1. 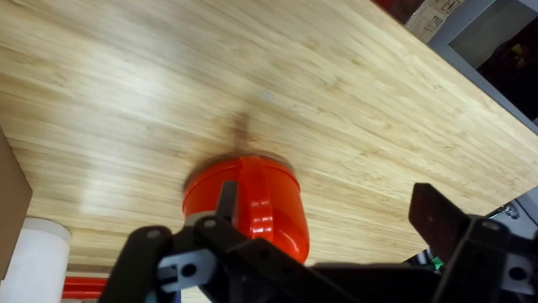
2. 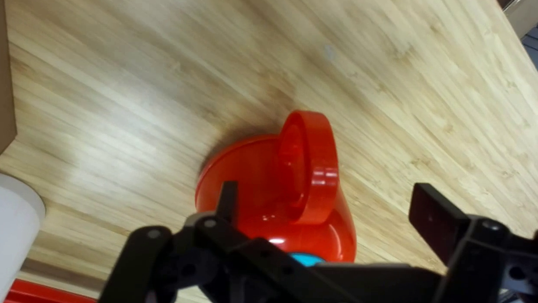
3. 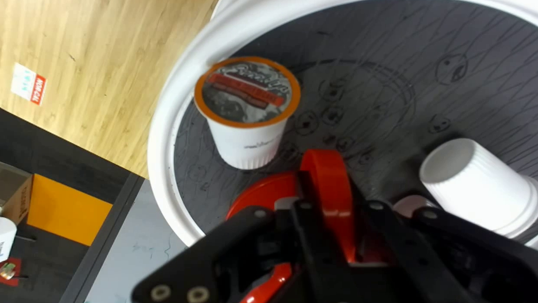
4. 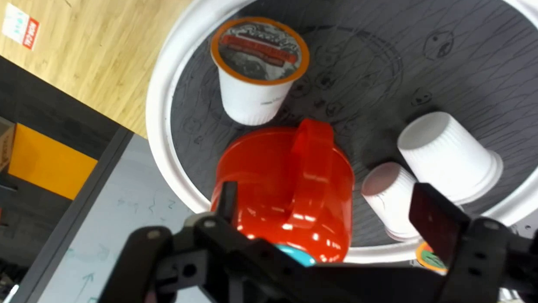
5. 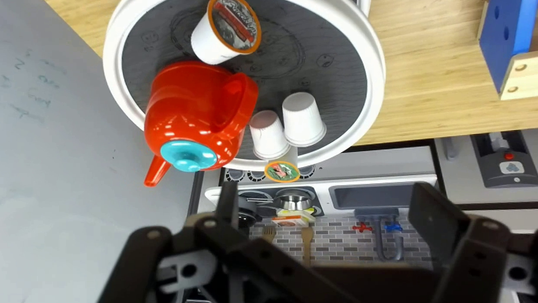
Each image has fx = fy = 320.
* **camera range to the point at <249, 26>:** 26 centimeters.
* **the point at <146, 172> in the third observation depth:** 48 centimeters.
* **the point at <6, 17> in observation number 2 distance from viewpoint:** 16 centimeters.
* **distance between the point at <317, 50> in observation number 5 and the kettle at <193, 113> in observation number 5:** 13 centimeters.
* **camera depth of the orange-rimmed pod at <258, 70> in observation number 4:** 15 centimeters.
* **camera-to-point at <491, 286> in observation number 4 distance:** 8 centimeters.
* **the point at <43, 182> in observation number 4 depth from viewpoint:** 202 centimeters.
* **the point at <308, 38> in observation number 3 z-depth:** 15 centimeters.
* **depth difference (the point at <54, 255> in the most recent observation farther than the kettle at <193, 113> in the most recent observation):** 58 centimeters.
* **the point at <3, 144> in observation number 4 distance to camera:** 169 centimeters.
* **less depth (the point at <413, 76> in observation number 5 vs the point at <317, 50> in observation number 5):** The point at <317, 50> in observation number 5.
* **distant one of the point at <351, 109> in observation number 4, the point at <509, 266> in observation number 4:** The point at <351, 109> in observation number 4.
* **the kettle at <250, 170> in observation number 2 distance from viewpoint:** 19 centimeters.
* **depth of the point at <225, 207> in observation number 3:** 25 centimeters.
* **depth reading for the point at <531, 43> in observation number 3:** 14 centimeters.
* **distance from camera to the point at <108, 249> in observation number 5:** 101 centimeters.
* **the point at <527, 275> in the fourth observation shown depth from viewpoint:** 11 centimeters.
